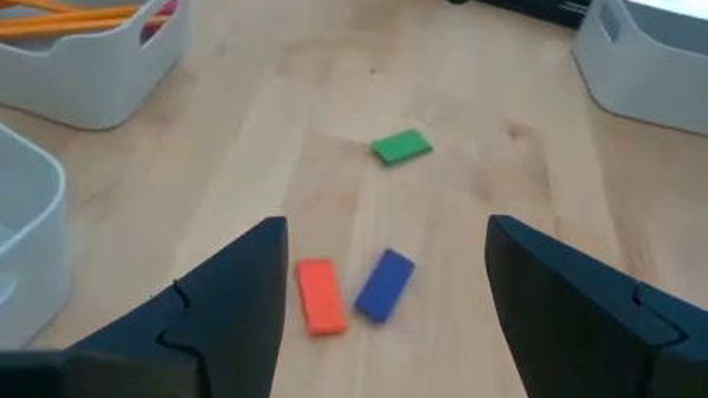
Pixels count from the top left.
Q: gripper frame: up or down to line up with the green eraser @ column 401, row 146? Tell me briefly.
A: Go down.
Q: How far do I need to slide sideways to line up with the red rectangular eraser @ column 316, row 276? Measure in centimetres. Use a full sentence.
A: I need to move sideways to line up with the red rectangular eraser @ column 316, row 276, and the move is 2.5 centimetres to the left.
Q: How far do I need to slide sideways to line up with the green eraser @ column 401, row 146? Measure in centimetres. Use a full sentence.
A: I need to move sideways to line up with the green eraser @ column 401, row 146, and the move is 3.3 centimetres to the right.
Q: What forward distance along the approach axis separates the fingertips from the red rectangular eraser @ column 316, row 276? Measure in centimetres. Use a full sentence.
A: Looking down the gripper's axis, the fingertips are behind the red rectangular eraser @ column 316, row 276 by 16.6 centimetres.
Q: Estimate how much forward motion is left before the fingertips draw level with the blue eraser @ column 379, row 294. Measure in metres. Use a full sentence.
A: Measured along the approach axis, the fingertips are short of the blue eraser @ column 379, row 294 by 0.162 metres.
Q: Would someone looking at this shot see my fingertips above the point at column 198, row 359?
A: Yes.
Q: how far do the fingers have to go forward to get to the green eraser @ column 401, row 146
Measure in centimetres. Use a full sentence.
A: The along-axis distance from the fingertips to the green eraser @ column 401, row 146 works out to 28.0 centimetres.
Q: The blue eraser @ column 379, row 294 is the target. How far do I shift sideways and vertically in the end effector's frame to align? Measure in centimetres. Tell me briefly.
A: You'd move 1.1 centimetres to the right and 12.6 centimetres down.
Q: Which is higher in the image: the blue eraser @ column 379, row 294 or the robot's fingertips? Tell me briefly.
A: The robot's fingertips are higher in the image.
